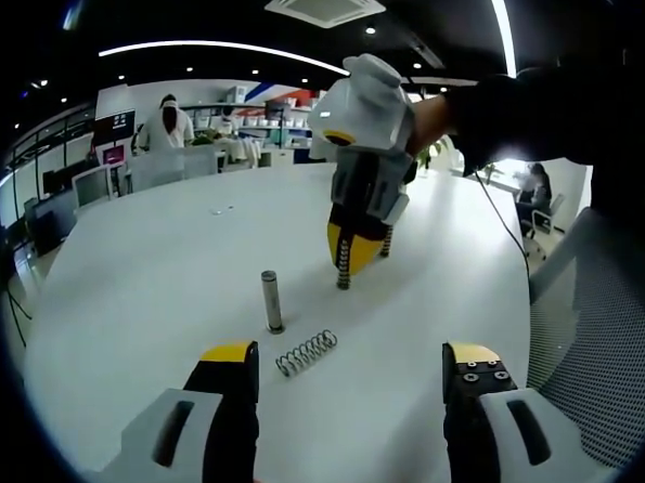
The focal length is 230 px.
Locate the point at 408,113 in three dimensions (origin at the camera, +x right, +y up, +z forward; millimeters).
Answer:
(68, 106, 157)

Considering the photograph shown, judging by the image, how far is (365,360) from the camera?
16.8cm

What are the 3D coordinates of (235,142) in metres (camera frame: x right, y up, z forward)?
(-1.024, 1.151, 2.362)

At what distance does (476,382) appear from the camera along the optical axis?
0.197ft

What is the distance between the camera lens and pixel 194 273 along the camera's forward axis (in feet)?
0.866

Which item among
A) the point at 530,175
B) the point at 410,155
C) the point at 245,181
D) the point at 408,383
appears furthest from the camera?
the point at 530,175

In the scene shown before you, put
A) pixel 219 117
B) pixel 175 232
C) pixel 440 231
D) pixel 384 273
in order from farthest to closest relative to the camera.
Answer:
pixel 219 117, pixel 440 231, pixel 175 232, pixel 384 273

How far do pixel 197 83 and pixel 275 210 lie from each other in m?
4.501

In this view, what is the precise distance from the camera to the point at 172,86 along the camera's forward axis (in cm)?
280.5

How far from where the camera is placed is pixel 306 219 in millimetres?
470

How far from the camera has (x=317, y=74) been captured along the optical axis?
12.925ft

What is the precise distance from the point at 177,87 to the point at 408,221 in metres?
4.689

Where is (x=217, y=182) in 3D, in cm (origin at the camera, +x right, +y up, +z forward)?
(-43.1, 24.0, 84.4)

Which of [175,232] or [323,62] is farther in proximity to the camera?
[323,62]

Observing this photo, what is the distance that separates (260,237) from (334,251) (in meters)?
0.178

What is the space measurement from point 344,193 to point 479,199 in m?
0.950

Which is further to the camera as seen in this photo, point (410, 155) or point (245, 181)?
point (245, 181)

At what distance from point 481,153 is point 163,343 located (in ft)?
1.216

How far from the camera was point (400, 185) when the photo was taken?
18.6 cm

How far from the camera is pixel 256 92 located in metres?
3.922

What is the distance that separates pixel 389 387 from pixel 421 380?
28 millimetres

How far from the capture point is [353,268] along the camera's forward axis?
227 millimetres
